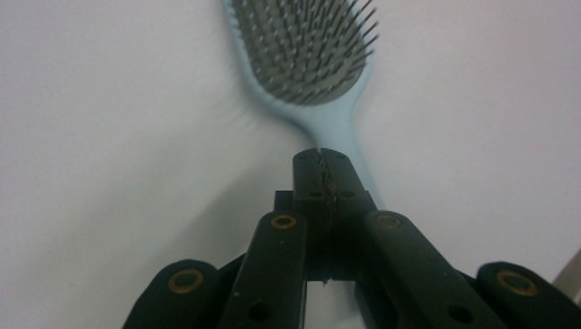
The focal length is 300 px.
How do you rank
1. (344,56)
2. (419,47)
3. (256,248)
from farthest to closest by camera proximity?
1. (419,47)
2. (344,56)
3. (256,248)

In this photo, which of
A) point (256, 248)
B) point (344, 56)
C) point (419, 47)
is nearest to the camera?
point (256, 248)

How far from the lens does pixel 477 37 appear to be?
17.8 centimetres

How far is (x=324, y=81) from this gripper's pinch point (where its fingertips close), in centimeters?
6.6

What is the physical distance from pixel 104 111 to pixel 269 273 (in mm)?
168

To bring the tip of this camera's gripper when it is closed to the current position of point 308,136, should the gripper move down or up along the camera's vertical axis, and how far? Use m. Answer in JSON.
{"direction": "up", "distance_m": 0.023}

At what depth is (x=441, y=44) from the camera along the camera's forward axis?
0.583 feet

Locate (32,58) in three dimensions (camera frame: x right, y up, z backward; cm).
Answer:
(-16.1, 6.6, -18.3)

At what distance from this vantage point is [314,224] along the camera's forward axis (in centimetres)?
8.2

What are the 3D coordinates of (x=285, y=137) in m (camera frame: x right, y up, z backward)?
(-0.003, 0.016, -0.171)

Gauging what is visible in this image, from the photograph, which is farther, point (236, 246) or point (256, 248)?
point (236, 246)

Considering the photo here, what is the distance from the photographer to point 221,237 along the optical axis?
0.16m

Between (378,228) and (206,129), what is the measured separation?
0.13m

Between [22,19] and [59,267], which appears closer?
[59,267]

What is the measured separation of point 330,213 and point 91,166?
0.15 m

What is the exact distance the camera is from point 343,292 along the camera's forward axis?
6.15 inches

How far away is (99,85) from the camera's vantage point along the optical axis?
0.588 ft

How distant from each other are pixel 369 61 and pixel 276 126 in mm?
62

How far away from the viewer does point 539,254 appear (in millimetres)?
157

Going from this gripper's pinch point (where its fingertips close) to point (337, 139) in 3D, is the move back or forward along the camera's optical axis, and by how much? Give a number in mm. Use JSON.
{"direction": "forward", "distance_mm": 47}

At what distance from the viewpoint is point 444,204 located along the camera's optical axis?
0.534ft

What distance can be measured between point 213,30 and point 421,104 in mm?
133

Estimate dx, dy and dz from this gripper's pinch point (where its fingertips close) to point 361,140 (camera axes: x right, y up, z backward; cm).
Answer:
(3.0, 2.1, -5.6)

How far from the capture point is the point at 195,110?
175 millimetres

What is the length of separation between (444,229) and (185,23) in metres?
0.20

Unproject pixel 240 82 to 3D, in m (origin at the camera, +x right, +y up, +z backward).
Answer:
(-0.030, 0.049, -0.177)
